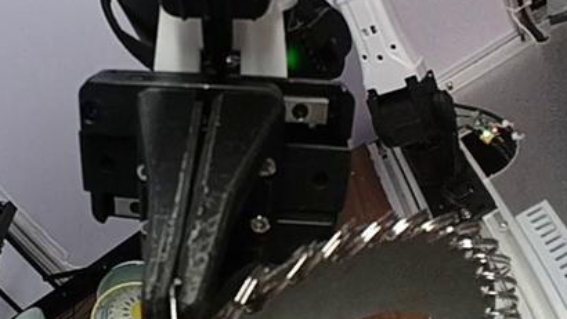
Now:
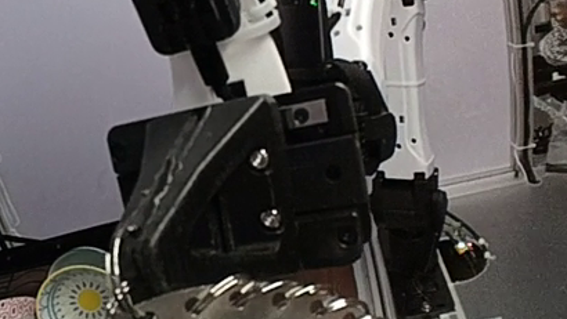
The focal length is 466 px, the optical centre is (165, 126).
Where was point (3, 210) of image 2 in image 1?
[48, 248]
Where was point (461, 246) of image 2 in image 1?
[486, 135]
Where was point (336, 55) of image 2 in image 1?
hidden
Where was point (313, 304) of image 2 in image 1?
moved
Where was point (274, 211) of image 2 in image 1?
moved
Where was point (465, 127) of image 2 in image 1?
[453, 9]
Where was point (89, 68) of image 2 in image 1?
[69, 90]
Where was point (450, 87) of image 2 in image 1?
out of view
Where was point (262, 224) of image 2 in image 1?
moved
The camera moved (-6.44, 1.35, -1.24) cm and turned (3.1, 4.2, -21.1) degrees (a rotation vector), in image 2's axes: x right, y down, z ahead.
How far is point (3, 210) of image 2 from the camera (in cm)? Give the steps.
In image 1: (48, 248)
Lens distortion: too large to triangulate
Depth ~ 94.9 cm
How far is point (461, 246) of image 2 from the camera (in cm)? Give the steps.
In image 1: (486, 135)
Lens distortion: too large to triangulate
Depth ~ 52.1 cm
